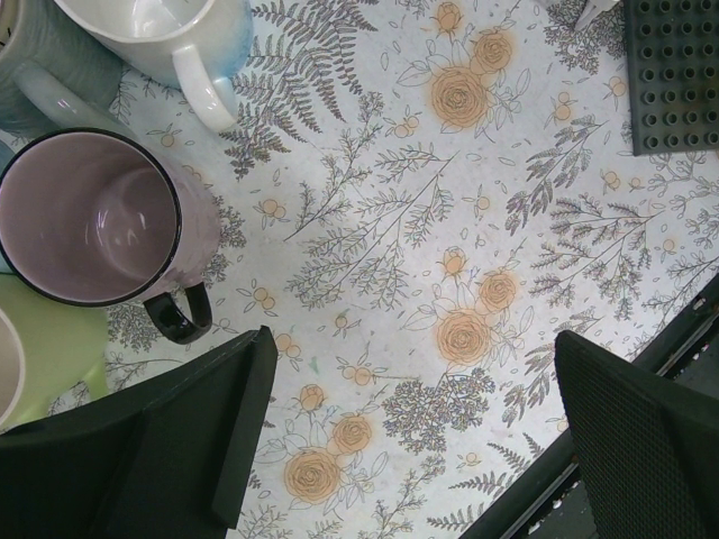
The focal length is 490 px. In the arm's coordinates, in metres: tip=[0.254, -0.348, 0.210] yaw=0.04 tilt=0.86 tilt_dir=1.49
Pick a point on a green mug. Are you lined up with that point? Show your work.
Green mug: at (25, 341)
Spot straight below the gripper: (378, 295)
Offset right in the image ≈ -0.173 m
Offset up in the image ≈ -0.015 m
Image right, in the arm's axes = (cos(yaw), sin(yaw)) = (cos(0.04), sin(0.04)) = (0.999, 0.040)
Image up, in the arm's axes = (-sin(yaw), cos(yaw)) = (-0.040, 0.999)
Move = offset right * image right + offset up * image up = -0.173 * (0.999, 0.040) + (-0.015) * (-0.040, 0.999) = (-0.172, -0.022) m
New position = tip + move = (0.254, -0.348) + (-0.172, -0.022) = (0.082, -0.370) m
Distance to move = sqrt((-0.172)^2 + (-0.022)^2) = 0.173 m
Lined up (within 0.02 m)? 0.173 >= 0.02, so no
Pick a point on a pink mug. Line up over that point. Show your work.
Pink mug: at (107, 225)
Spot straight below the gripper: (378, 295)
Offset right in the image ≈ -0.181 m
Offset up in the image ≈ 0.047 m
Image right, in the arm's axes = (cos(yaw), sin(yaw)) = (cos(0.04), sin(0.04)) = (0.999, 0.040)
Image up, in the arm's axes = (-sin(yaw), cos(yaw)) = (-0.040, 0.999)
Move = offset right * image right + offset up * image up = -0.181 * (0.999, 0.040) + 0.047 * (-0.040, 0.999) = (-0.183, 0.040) m
New position = tip + move = (0.254, -0.348) + (-0.183, 0.040) = (0.071, -0.308) m
Distance to move = sqrt((-0.183)^2 + 0.040^2) = 0.187 m
Lined up before the move (within 0.02 m)? 0.187 >= 0.02, so no
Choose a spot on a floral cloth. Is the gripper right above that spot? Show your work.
Floral cloth: at (454, 225)
Spot straight below the gripper: (378, 295)
Offset right in the image ≈ 0.054 m
Offset up in the image ≈ 0.051 m
Image right, in the arm's axes = (cos(yaw), sin(yaw)) = (cos(0.04), sin(0.04)) = (0.999, 0.040)
Image up, in the arm's axes = (-sin(yaw), cos(yaw)) = (-0.040, 0.999)
Move = offset right * image right + offset up * image up = 0.054 * (0.999, 0.040) + 0.051 * (-0.040, 0.999) = (0.052, 0.053) m
New position = tip + move = (0.254, -0.348) + (0.052, 0.053) = (0.306, -0.295) m
Distance to move = sqrt(0.052^2 + 0.053^2) = 0.074 m
Lined up (within 0.02 m)? 0.074 >= 0.02, so no
